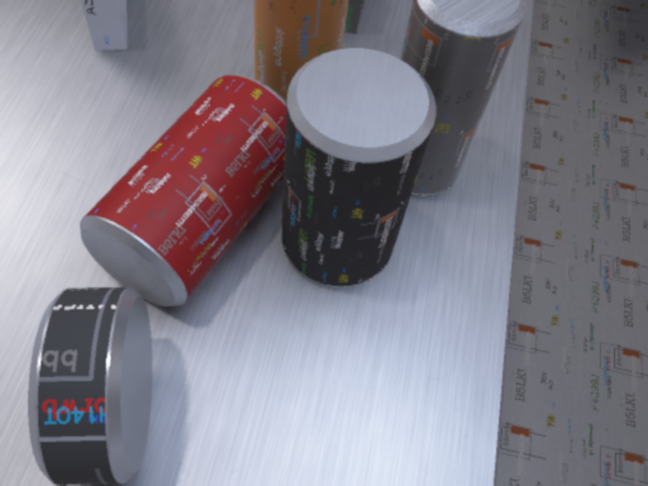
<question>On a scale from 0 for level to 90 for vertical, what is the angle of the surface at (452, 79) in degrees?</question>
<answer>90</answer>
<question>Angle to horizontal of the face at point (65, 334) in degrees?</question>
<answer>6</answer>
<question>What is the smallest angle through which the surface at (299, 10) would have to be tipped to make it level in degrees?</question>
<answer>90</answer>
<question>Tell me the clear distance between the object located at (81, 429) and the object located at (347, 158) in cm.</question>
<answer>8</answer>
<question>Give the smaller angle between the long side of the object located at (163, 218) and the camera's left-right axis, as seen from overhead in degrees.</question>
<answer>60</answer>
